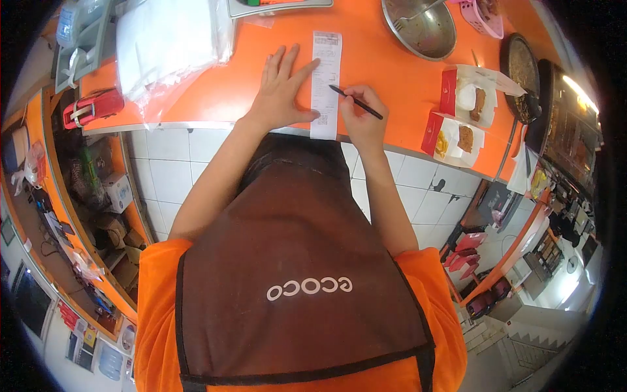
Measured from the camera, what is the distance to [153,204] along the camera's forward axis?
5.173ft

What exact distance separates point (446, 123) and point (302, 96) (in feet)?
1.209

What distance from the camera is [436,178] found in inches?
66.65

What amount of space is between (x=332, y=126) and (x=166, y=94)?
377 mm

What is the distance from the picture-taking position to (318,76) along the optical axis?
1.159 ft

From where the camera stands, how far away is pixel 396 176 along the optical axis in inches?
62.42

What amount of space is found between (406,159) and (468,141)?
120.6 centimetres

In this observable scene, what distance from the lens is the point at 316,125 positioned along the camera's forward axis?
1.341 feet

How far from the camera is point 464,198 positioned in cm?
194.5

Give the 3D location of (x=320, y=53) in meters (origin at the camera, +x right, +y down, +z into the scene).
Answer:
(0.036, -0.281, 0.325)

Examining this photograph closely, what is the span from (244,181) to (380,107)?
0.254 metres

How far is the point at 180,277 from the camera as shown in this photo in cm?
17.2

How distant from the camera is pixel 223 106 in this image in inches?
22.09

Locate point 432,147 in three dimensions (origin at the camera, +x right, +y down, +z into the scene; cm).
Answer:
(32.0, -11.6, 40.6)

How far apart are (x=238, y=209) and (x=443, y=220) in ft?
8.388

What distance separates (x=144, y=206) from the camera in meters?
1.513

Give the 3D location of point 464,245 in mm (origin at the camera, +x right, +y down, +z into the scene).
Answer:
(2472, 767, 2244)
